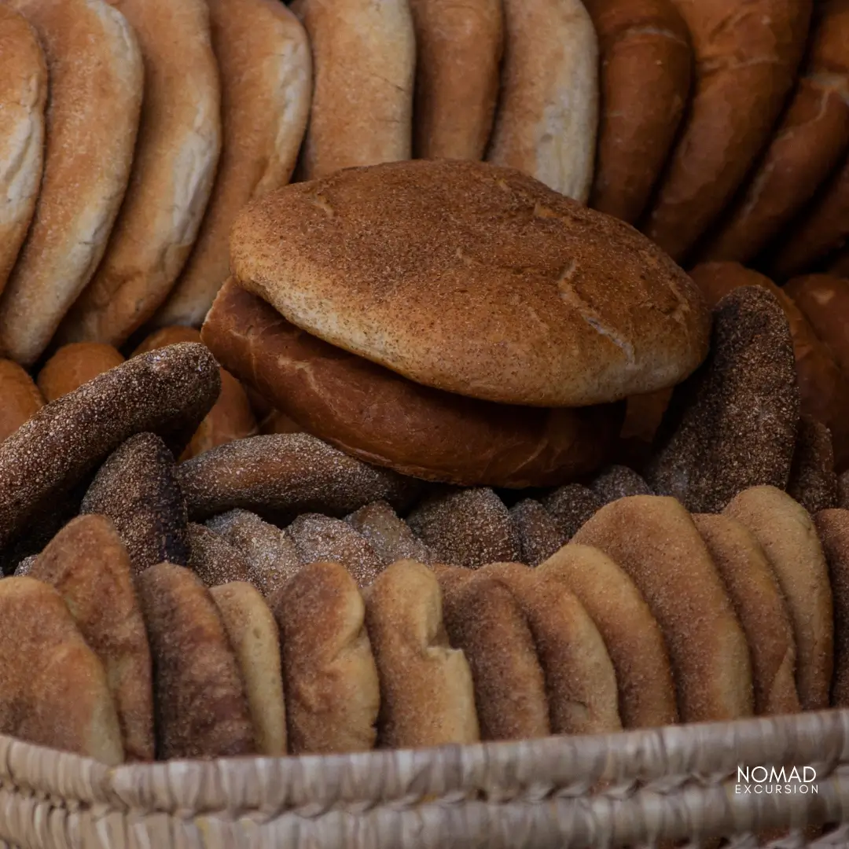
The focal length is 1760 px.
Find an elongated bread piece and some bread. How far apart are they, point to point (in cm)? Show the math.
Elongated bread piece: at (680, 602), depth ≈ 58.2 cm
Bread: at (437, 303), depth ≈ 74.1 cm
Offset across the image ≈ 13.5 cm
Depth offset = 74.1 - 58.2 = 15.9 cm
Total distance = sqrt(offset across the image^2 + depth offset^2) = sqrt(13.5^2 + 15.9^2) = 20.9 cm
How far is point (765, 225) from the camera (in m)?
1.020
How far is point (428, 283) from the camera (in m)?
0.750
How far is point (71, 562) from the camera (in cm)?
55.7
